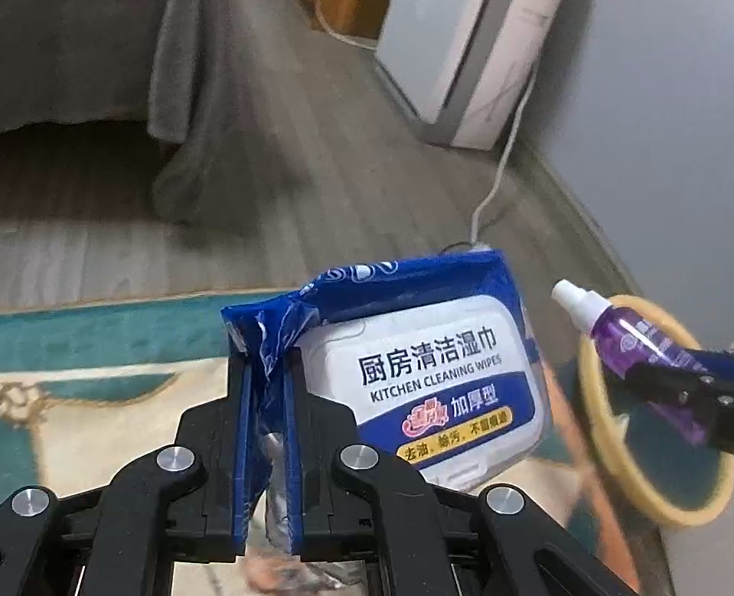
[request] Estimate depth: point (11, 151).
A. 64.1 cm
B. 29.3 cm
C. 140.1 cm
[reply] A
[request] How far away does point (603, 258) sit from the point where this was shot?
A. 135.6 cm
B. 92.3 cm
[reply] B
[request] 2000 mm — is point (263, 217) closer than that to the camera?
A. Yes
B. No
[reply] A
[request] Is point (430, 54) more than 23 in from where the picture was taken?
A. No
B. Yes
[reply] B
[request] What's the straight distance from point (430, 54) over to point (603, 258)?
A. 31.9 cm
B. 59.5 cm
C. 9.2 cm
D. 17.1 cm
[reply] B
